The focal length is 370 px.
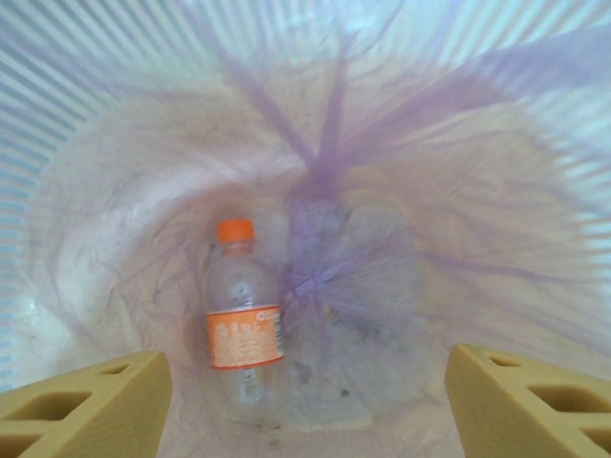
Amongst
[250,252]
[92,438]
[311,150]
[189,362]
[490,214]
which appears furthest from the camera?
[250,252]

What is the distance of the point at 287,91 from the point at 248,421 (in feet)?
0.884

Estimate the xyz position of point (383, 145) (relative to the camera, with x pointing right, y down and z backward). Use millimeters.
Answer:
(49, -49, -224)

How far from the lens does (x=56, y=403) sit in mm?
72

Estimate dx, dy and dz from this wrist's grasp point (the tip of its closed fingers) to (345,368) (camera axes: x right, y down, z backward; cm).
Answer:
(3.7, 9.0, -22.9)

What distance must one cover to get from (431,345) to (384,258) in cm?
8.5

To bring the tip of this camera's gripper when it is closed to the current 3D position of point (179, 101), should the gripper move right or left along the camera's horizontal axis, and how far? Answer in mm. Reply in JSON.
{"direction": "left", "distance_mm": 54}

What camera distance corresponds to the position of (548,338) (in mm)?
183

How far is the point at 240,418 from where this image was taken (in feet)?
0.992

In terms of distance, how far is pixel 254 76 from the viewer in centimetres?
15.1

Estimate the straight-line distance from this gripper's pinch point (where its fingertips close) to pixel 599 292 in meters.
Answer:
0.134

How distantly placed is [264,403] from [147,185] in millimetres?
194

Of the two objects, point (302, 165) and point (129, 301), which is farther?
point (302, 165)

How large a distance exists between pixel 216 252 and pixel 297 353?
11.4cm

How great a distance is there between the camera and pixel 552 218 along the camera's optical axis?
164 mm

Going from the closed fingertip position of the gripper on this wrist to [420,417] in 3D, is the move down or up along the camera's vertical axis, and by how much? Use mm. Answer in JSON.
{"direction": "down", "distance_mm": 118}

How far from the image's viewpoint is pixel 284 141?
0.713ft

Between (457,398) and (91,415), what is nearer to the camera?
(91,415)

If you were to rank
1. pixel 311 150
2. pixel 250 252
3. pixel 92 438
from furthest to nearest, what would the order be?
pixel 250 252 → pixel 311 150 → pixel 92 438

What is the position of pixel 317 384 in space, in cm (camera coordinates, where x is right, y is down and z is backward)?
(1.4, 13.8, -32.4)

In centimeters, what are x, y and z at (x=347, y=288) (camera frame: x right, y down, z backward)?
(4.0, 5.5, -33.0)

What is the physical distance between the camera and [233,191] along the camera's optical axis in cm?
27.0

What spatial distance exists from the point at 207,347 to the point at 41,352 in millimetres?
153

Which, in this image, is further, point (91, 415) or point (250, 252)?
point (250, 252)

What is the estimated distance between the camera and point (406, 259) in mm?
333

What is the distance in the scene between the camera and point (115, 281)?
0.681ft
